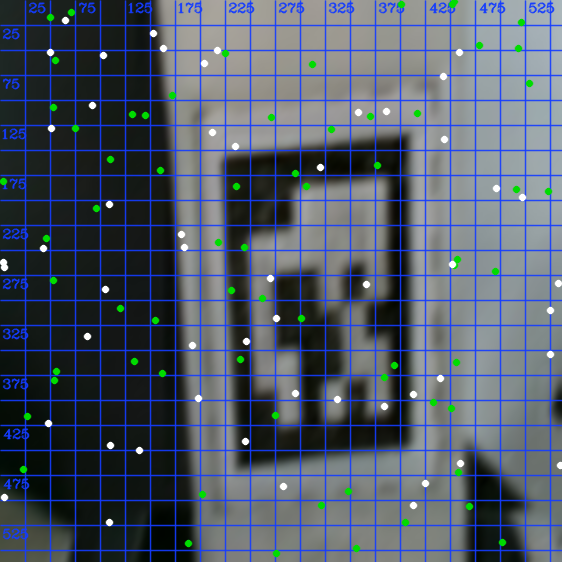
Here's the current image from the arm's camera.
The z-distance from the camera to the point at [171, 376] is 111 millimetres.
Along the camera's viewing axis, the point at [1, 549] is 107 millimetres out.
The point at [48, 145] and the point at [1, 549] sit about 43 millimetres from each other.
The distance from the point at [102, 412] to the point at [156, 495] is 14 millimetres.
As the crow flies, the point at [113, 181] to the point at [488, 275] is 71 millimetres.
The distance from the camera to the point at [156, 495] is 114 millimetres.
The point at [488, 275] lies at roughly 108 millimetres from the camera.
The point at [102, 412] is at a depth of 112 millimetres.
